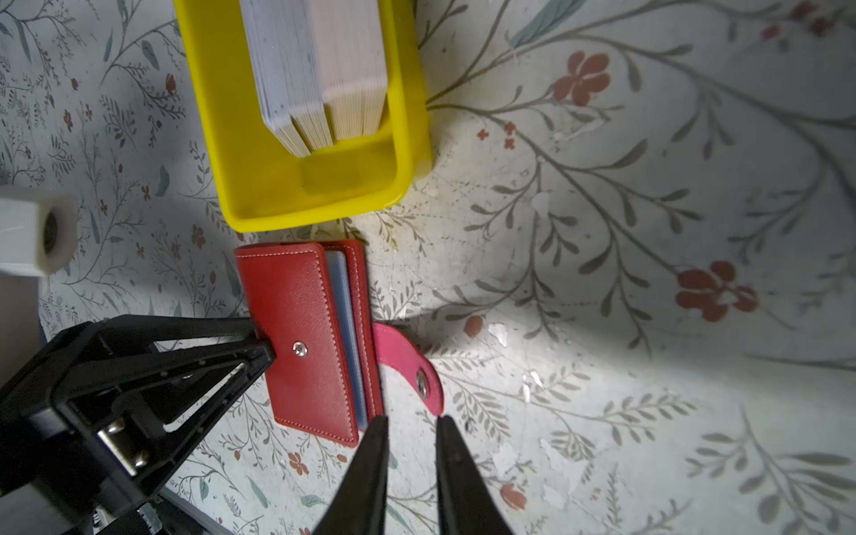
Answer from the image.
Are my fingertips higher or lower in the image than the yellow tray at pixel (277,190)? lower
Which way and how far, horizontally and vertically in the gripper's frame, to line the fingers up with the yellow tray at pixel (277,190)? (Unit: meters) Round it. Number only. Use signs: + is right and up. -0.07, 0.05
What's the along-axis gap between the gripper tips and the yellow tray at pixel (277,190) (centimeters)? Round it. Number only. 8
